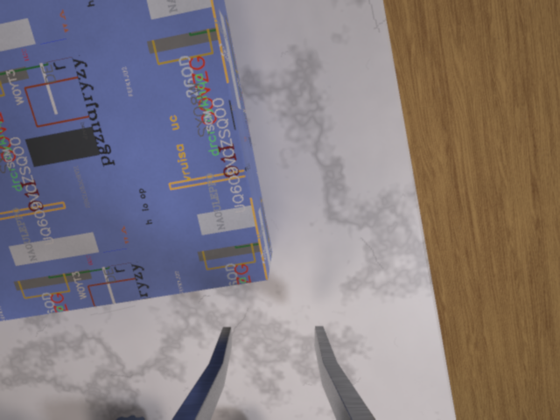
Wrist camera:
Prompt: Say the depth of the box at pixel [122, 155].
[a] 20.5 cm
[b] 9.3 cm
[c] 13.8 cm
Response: [c] 13.8 cm

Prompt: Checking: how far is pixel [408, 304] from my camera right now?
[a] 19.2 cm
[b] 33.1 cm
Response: [a] 19.2 cm

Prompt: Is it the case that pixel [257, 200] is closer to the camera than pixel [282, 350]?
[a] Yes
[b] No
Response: [a] Yes

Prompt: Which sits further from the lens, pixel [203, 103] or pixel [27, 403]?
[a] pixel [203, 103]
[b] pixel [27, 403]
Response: [b] pixel [27, 403]

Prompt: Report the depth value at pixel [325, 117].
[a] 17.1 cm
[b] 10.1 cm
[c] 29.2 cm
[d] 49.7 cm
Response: [a] 17.1 cm

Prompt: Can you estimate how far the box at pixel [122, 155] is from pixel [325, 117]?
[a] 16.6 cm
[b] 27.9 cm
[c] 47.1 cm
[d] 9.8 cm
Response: [d] 9.8 cm

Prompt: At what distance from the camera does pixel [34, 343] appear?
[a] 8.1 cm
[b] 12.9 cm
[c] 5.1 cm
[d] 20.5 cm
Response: [d] 20.5 cm

